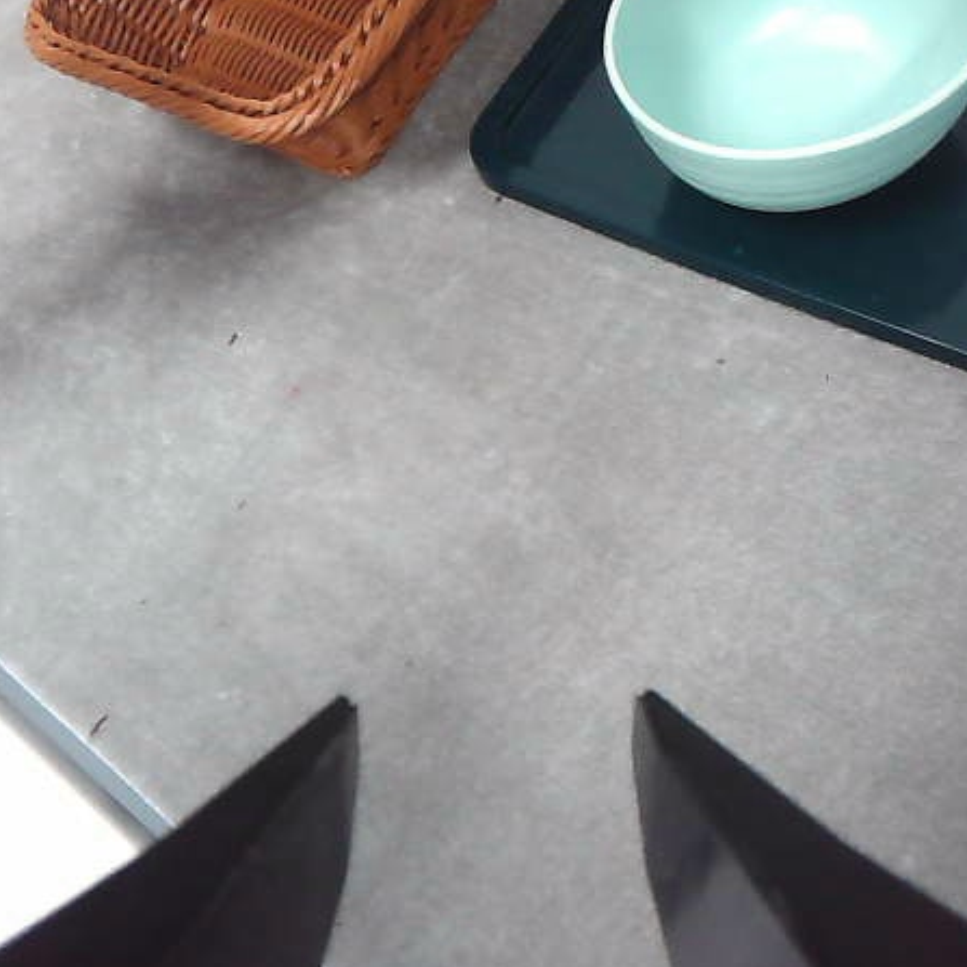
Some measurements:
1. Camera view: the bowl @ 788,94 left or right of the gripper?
Easy: right.
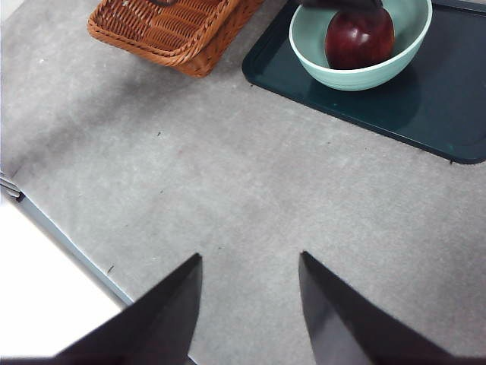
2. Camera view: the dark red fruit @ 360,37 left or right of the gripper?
Easy: right.
